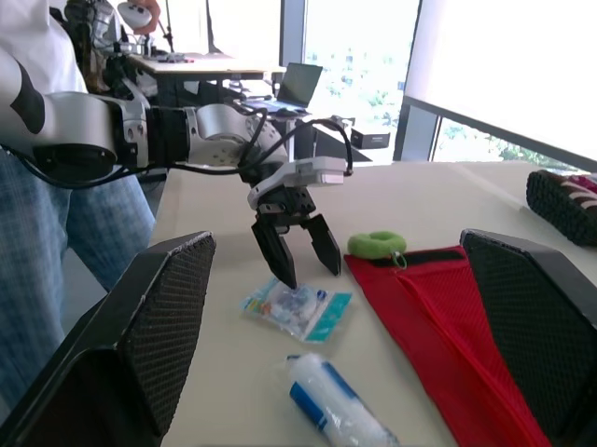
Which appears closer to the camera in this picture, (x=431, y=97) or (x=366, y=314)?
(x=366, y=314)

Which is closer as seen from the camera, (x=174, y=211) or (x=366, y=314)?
(x=366, y=314)

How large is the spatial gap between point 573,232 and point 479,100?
29.28 inches

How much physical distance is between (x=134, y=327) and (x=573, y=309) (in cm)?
7.4

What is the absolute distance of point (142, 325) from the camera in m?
0.06

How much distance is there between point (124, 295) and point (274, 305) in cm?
31.1

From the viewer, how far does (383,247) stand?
1.433 feet

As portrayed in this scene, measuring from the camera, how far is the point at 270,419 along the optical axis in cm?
26.0

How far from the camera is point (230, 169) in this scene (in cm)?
42.7

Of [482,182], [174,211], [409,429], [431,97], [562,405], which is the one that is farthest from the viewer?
[431,97]

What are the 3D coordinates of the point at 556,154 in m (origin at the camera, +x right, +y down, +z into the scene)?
(0.642, -0.169, 0.881)

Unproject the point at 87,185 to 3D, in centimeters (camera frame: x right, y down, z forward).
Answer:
(-21.1, -3.7, 36.5)

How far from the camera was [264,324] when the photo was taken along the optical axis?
34.6 centimetres

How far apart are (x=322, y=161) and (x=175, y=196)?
1.051 feet

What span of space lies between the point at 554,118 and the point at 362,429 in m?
0.99

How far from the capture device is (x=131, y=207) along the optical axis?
0.74 meters

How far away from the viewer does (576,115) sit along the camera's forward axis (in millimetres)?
857

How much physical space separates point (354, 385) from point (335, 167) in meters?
0.20

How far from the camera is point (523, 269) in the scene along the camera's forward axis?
75 mm

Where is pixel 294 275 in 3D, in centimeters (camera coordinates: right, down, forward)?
(-0.2, 5.5, 38.2)

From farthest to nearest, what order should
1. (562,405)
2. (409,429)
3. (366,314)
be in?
1. (366,314)
2. (409,429)
3. (562,405)

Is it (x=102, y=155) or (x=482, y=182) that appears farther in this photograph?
(x=482, y=182)

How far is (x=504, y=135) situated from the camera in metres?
1.01
